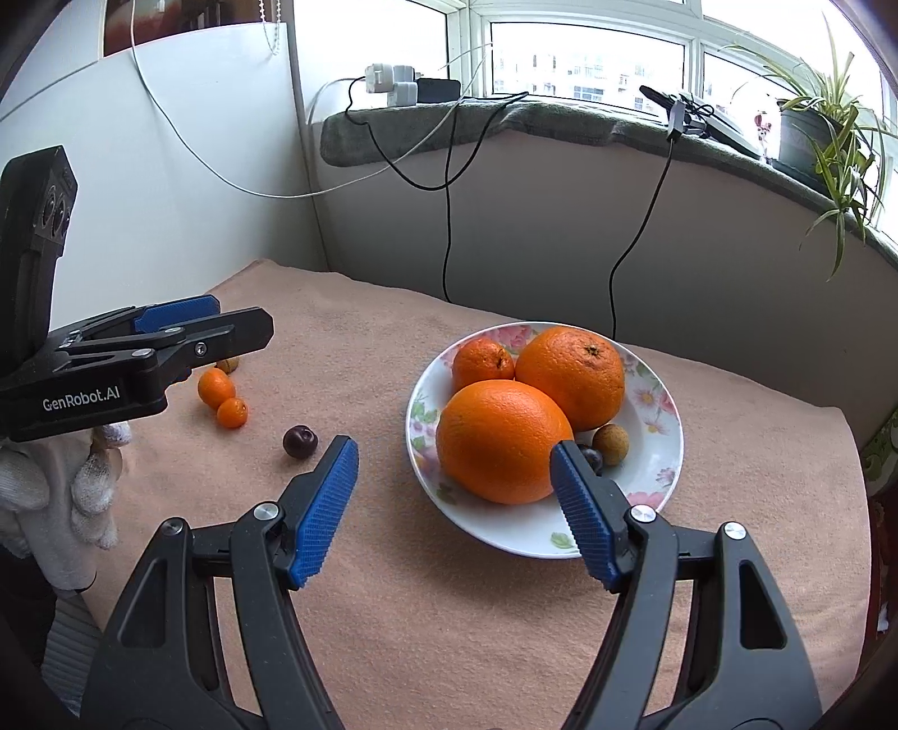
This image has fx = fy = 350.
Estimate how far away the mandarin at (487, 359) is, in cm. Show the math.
Actual span ≈ 3.9 cm
Opposite edges: (452, 368), (510, 354)
Apparent span = √((510 - 452)² + (368 - 354)²) = 60 px
Distance = focal length × actual span / apparent span = 350 × 3.9 / 60 = 22.8 cm
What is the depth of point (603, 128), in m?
0.289
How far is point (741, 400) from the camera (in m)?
0.229
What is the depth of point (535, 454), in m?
0.153
